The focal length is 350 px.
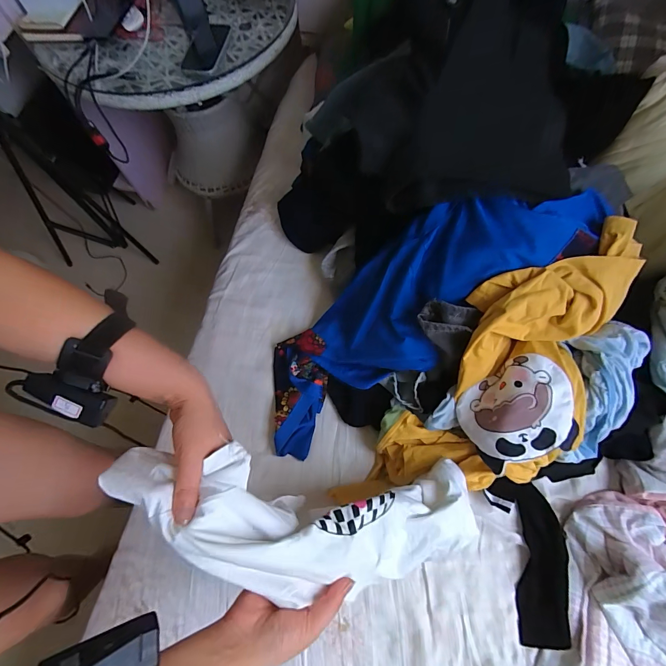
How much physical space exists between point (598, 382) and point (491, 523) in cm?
26.1

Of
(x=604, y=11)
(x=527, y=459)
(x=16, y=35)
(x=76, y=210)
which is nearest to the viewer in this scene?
(x=527, y=459)

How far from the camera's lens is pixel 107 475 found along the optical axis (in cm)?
30.0

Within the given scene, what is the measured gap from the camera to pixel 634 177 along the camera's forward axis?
22.39 inches

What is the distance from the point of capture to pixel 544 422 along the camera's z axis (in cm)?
42.9

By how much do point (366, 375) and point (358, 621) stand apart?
340mm

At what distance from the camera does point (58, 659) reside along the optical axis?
0.759 ft

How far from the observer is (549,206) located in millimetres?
439

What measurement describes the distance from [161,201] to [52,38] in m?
0.591

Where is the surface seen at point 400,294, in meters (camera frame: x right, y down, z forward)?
(0.099, -0.057, 0.521)

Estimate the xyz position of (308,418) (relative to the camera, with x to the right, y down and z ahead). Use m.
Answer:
(-0.041, 0.142, 0.582)

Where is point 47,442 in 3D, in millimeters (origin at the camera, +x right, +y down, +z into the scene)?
(-420, 160, 517)

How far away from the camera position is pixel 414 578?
0.514m

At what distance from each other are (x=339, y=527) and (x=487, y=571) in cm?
30.7

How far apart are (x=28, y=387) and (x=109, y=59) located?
2.608 ft

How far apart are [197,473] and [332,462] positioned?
303mm

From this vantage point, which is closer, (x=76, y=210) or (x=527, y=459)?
(x=527, y=459)

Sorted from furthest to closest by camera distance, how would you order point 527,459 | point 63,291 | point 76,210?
1. point 76,210
2. point 527,459
3. point 63,291

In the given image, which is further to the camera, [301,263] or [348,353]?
[301,263]

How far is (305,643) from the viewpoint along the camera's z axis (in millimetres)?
309

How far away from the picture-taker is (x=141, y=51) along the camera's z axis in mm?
750

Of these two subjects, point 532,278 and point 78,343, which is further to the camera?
point 532,278

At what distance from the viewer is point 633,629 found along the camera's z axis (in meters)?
0.455
